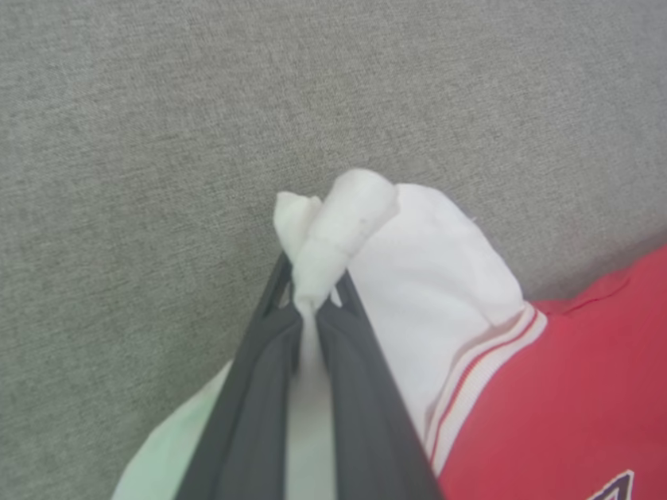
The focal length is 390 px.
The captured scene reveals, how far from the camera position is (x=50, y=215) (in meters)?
0.13

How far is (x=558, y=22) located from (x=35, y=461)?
12.52 inches

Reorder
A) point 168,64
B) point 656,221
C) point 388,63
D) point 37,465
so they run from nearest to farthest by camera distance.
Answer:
point 37,465 < point 168,64 < point 388,63 < point 656,221

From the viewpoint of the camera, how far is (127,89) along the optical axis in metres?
0.14

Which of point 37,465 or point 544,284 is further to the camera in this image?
point 544,284

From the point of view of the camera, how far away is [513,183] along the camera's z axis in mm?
191

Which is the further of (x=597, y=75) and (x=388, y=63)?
(x=597, y=75)

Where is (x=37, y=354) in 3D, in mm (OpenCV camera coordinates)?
(-96, 34, 125)

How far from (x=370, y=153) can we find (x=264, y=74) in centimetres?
5.6

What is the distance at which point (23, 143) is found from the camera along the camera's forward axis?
131 mm

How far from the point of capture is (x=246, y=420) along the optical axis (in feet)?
0.21

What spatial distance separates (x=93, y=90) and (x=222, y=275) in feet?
0.28

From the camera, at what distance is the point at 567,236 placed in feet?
0.65

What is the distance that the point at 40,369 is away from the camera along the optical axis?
12.4cm

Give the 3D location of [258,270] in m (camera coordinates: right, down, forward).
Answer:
(-0.029, 0.007, 0.149)

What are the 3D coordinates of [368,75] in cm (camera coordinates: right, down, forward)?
(1.6, -8.0, 17.5)

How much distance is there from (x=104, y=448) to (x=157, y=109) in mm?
121

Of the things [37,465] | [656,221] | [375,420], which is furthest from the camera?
[656,221]

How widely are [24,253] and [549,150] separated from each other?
23.4 centimetres

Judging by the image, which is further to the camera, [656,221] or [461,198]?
[656,221]

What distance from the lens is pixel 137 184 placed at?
0.14m

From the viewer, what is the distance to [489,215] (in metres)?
0.18

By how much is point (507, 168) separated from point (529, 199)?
0.76 inches
